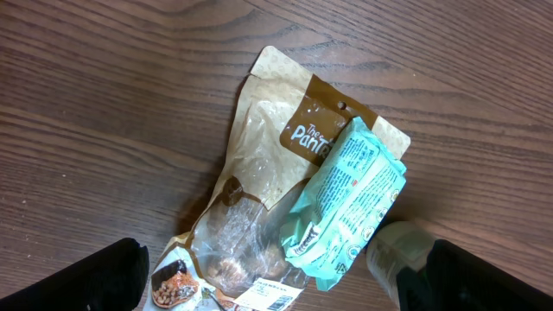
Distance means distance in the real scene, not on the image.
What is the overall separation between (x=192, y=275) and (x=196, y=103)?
0.454ft

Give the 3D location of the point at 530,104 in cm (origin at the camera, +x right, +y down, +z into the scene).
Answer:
(24.1, -4.8, 26.3)

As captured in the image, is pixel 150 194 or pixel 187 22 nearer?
pixel 187 22

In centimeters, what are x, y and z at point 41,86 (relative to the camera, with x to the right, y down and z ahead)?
(-16.8, -4.9, 19.8)

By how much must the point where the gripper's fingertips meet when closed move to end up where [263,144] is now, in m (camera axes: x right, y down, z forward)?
(-0.009, -0.042, 0.114)

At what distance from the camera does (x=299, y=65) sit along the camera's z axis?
0.22m

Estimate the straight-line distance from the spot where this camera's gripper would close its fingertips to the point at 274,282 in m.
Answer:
0.16

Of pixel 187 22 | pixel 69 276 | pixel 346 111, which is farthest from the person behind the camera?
pixel 346 111

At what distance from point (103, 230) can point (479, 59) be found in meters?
0.35

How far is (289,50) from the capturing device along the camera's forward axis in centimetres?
21.7

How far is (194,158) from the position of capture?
9.02 inches

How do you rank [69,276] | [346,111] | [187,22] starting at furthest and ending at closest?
[346,111] → [187,22] → [69,276]

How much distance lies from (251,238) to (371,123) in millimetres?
138

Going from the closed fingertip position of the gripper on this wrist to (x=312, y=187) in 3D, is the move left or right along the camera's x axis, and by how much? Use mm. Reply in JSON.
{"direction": "right", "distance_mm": 28}

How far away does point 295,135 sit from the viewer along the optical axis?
0.22 m

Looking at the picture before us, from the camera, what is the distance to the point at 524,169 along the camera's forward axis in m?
0.28

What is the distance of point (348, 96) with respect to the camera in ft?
0.77

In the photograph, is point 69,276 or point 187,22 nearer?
point 69,276

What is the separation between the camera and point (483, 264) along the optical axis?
0.241 ft

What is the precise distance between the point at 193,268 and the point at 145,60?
16.4cm

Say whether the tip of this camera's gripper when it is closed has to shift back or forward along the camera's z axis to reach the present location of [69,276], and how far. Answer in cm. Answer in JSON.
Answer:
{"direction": "back", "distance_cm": 2.9}

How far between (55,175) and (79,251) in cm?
6.9

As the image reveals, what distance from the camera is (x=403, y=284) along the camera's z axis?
20.8 cm

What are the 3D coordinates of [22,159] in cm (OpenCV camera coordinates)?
(-19.2, 0.3, 20.9)

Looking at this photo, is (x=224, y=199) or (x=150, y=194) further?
(x=150, y=194)

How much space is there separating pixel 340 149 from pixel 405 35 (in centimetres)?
10.9

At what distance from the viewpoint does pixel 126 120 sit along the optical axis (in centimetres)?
21.3
